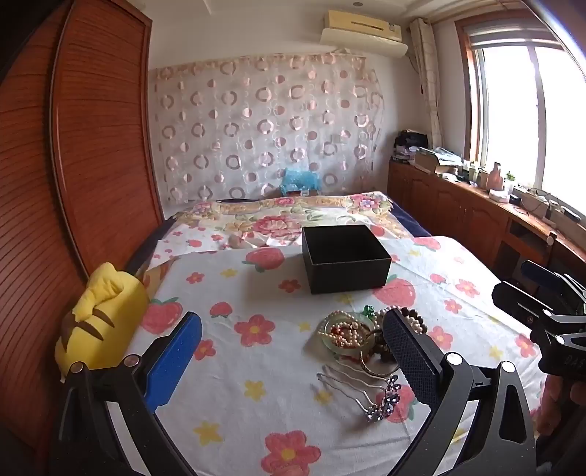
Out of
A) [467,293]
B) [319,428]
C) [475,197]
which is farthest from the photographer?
[475,197]

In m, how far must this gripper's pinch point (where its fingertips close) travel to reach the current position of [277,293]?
0.226

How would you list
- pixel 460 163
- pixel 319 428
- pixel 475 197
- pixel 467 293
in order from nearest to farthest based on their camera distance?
pixel 319 428 < pixel 467 293 < pixel 475 197 < pixel 460 163

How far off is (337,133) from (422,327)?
83.05 inches

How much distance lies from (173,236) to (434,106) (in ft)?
7.899

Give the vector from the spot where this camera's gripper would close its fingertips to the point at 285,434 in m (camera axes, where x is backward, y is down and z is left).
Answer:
(-0.034, 0.145, 0.007)

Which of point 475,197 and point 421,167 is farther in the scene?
point 421,167

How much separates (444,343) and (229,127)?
85.51 inches

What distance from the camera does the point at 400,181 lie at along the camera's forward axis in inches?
79.01

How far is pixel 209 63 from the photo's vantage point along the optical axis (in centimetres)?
146.0

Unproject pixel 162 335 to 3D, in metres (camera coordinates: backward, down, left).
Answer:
(-0.267, 0.124, 0.187)

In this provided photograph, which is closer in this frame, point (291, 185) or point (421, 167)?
point (421, 167)

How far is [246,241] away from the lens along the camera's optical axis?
1.024 metres

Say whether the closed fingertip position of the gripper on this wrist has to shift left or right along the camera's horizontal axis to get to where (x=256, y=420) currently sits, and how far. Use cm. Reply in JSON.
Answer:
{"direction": "left", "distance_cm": 3.7}

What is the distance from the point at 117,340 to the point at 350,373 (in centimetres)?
54.0

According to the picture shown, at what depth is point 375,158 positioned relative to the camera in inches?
82.85

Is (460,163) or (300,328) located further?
(460,163)

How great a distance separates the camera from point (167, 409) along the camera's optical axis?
6.82 inches

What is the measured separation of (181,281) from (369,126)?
7.262 ft

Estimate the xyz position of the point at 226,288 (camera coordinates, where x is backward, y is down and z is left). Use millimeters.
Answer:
(-361, 66, 110)

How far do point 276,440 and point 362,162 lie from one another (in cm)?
229.6

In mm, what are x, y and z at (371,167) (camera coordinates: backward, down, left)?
(-2136, -850, -823)

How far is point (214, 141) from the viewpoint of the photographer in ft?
6.104

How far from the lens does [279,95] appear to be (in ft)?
5.680

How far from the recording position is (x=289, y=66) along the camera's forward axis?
158.4cm

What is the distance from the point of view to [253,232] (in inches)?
44.32

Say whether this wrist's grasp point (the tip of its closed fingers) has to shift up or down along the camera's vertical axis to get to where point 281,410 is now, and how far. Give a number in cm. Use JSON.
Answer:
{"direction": "down", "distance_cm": 13.1}
